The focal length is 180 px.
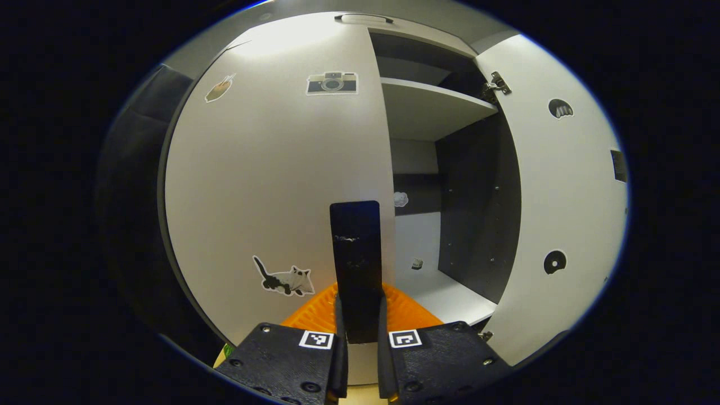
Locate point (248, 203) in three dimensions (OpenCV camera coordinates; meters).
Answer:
(-0.096, -0.002, 0.134)

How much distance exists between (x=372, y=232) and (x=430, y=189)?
442 mm

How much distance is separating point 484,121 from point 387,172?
11.85 inches

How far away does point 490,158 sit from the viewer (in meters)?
0.274

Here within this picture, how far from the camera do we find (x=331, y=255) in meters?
0.147

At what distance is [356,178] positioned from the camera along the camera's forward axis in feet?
0.482

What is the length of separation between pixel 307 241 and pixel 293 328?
86mm

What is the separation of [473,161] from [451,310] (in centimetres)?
37.2

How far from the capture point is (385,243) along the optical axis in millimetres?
150

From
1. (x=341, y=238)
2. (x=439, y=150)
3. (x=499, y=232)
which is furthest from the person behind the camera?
(x=439, y=150)

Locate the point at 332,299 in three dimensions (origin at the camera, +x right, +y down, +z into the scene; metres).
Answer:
(-0.020, 0.079, 0.115)

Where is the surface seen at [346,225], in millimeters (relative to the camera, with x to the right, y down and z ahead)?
(-8, 14, 111)

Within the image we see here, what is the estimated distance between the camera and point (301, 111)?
13.7 cm

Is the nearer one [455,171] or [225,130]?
[225,130]

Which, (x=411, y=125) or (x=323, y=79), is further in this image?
(x=411, y=125)

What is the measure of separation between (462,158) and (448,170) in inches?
3.02

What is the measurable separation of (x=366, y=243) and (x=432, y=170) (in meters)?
0.461

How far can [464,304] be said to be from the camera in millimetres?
290

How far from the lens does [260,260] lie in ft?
0.454

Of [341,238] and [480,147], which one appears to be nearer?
[341,238]

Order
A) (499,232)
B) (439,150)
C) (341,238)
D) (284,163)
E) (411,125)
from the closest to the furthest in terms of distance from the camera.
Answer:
(341,238), (284,163), (499,232), (411,125), (439,150)

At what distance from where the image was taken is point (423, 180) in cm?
49.4

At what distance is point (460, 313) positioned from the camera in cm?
26.4
